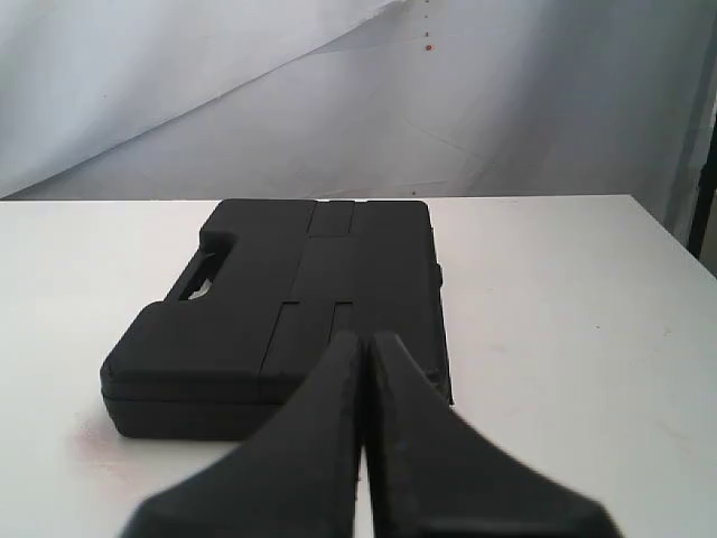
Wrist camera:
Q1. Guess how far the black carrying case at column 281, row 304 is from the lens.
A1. 39.6cm

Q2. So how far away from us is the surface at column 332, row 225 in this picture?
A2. 51.0cm

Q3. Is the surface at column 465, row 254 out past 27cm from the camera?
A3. yes

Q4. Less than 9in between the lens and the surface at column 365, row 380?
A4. yes

